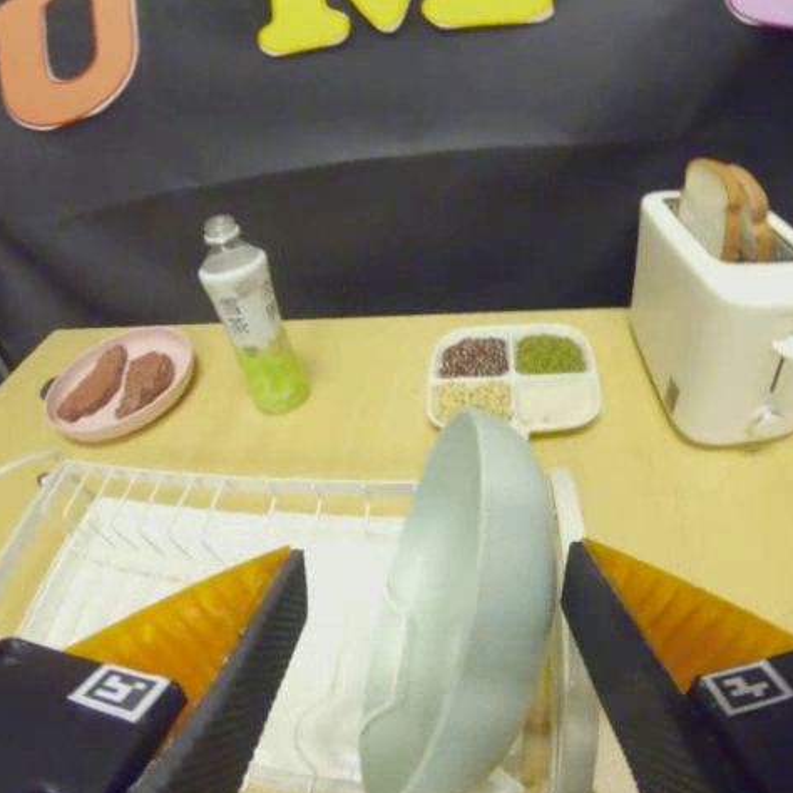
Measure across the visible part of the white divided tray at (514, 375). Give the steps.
Actual span ≈ 17.8 cm
Opposite edges: (427, 379), (601, 379)
Apparent span = 601 − 427 = 174 px
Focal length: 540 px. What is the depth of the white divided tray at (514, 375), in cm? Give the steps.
Distance from the camera = focal length × actual span / apparent span = 540 × 17.8 / 174 = 55.2 cm
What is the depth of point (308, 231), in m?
0.67
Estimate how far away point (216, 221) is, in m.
0.44
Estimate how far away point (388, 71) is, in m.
0.54
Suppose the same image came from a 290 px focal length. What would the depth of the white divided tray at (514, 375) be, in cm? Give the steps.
Distance from the camera = focal length × actual span / apparent span = 290 × 17.8 / 174 = 29.7 cm
